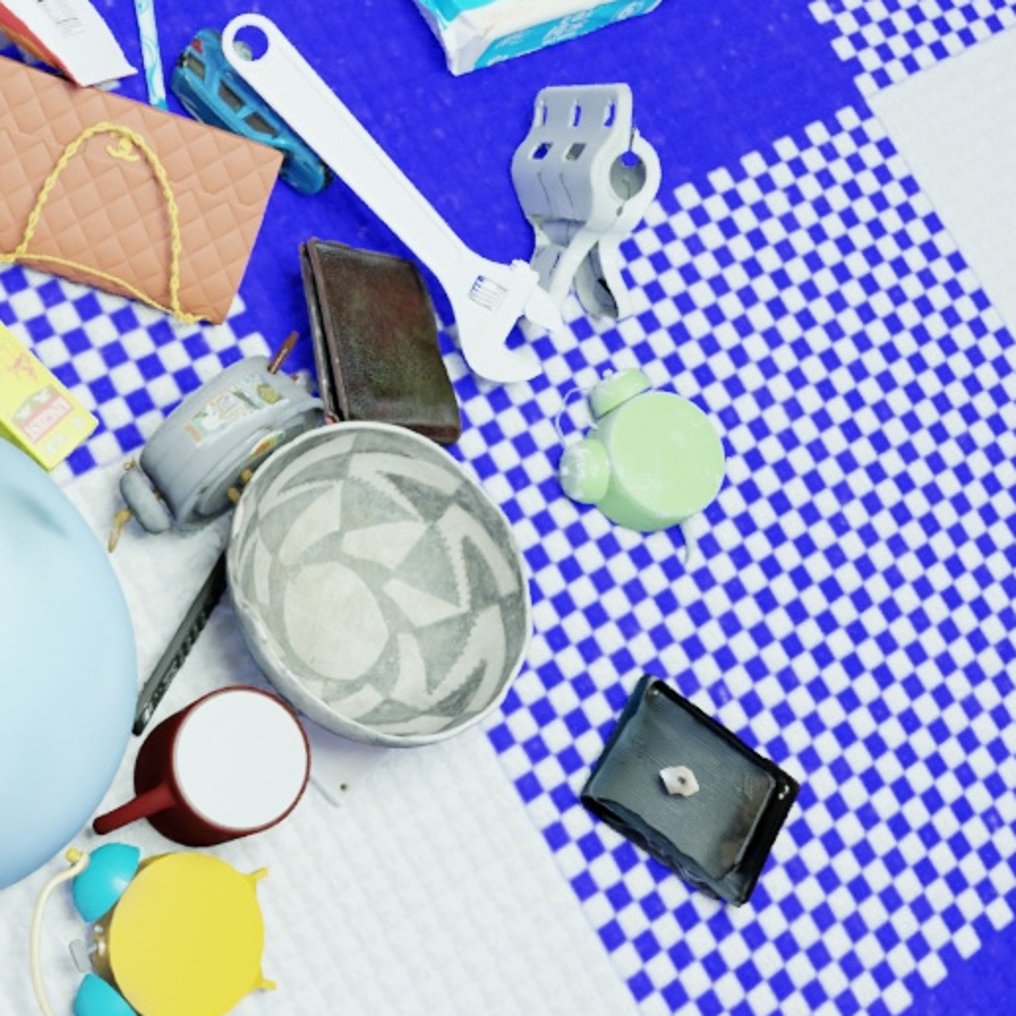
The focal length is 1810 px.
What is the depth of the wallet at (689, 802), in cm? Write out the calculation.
Edges: (610, 736), (770, 854)
True span ≈ 11.5 cm
Apparent span = √((770 - 610)² + (854 - 736)²) = 199 px
Distance = focal length × true span / apparent span = 1810 × 11.5 / 199 = 104.6 cm
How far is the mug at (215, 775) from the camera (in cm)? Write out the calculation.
Edges: (94, 819), (311, 757)
True span ≈ 11.5 cm
Apparent span = √((311 - 94)² + (819 - 757)²) = 226 px
Distance = focal length × true span / apparent span = 1810 × 11.5 / 226 = 92.1 cm
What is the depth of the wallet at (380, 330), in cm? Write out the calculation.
Edges: (305, 241), (454, 443)
True span ≈ 14.6 cm
Apparent span = √((454 - 305)² + (443 - 241)²) = 251 px
Distance = focal length × true span / apparent span = 1810 × 14.6 / 251 = 105.3 cm
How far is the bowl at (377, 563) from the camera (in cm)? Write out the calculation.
Edges: (377, 423), (377, 745)
True span ≈ 17.4 cm
Apparent span = 745 - 423 = 322 px
Distance = focal length × true span / apparent span = 1810 × 17.4 / 322 = 97.8 cm
